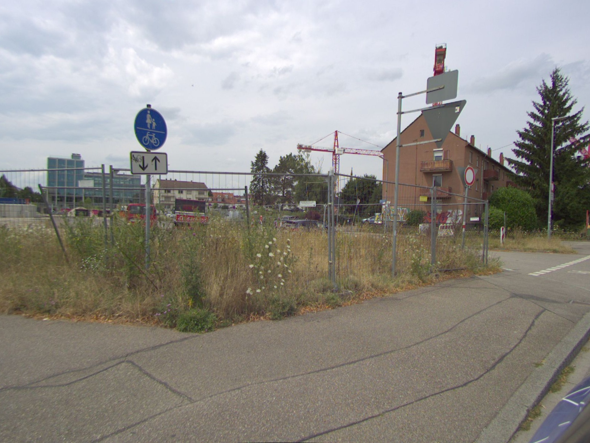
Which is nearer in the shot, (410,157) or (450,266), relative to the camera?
(450,266)

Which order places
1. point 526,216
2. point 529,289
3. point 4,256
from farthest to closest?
point 526,216, point 529,289, point 4,256

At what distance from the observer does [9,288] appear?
481cm

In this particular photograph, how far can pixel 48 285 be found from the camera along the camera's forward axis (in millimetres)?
5167

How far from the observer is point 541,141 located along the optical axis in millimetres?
43302

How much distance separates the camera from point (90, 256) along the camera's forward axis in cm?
580

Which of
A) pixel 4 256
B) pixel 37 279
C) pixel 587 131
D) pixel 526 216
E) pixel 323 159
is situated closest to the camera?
pixel 37 279

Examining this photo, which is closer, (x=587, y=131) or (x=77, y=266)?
(x=77, y=266)

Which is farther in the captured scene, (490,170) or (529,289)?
(490,170)

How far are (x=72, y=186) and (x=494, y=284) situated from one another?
8100 millimetres

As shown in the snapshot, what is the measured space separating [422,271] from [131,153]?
5931mm

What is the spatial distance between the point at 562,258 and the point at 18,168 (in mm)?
19079

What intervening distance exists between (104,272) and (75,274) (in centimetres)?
44

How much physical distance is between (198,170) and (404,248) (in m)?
4.87

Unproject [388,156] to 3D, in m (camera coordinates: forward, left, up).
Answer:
(45.17, -11.35, 7.63)

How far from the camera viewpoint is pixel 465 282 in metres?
7.79

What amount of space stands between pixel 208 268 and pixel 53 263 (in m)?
2.74

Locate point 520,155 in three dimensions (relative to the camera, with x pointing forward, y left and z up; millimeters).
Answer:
(47084, -28283, 8018)

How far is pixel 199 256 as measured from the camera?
530 centimetres

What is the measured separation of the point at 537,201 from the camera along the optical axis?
135 ft

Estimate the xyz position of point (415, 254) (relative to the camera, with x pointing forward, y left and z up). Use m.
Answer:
(7.74, -2.50, -0.66)

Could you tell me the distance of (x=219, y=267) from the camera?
5213 millimetres

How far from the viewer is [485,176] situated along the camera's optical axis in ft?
151
